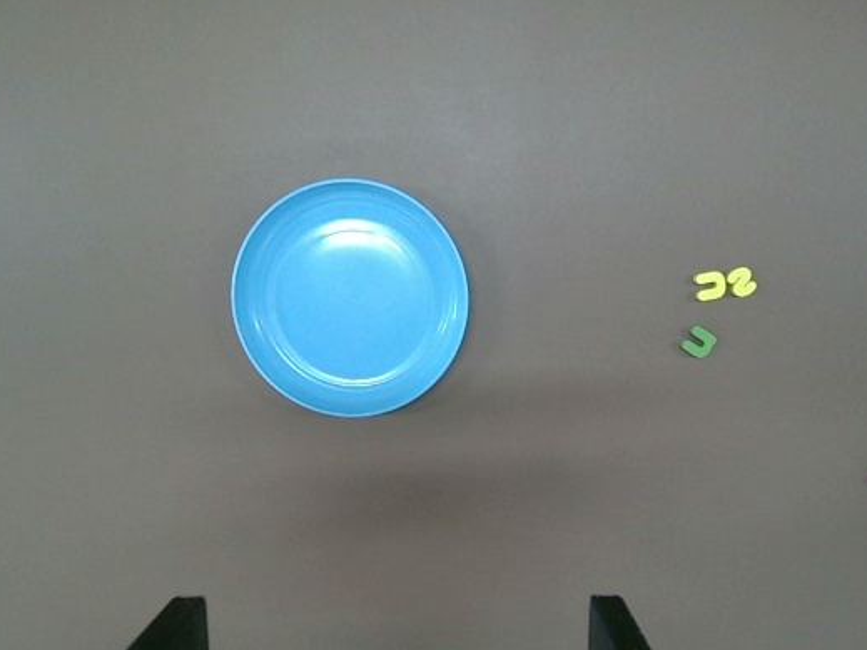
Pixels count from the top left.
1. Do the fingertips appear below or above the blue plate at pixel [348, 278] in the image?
The fingertips appear below the blue plate at pixel [348, 278] in the image.
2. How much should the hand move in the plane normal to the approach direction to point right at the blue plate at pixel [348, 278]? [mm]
Move 70 mm to the left and 102 mm up.
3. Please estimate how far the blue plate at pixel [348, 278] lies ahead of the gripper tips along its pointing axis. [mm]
About 398 mm along the axis.
